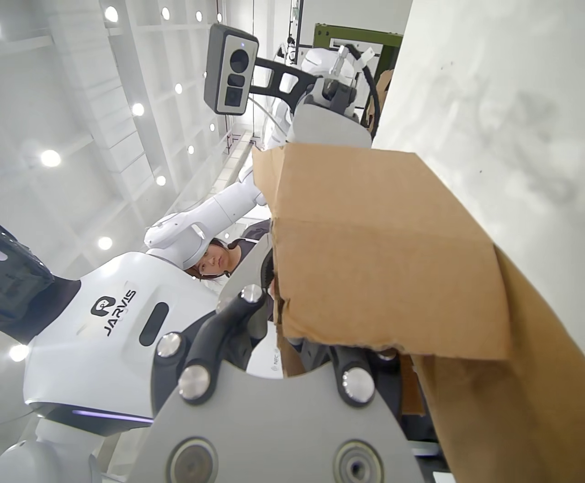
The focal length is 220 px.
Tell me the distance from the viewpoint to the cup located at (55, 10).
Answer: I can't find the cup in this picture.
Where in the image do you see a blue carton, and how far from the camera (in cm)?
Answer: The camera can't see the blue carton from here.
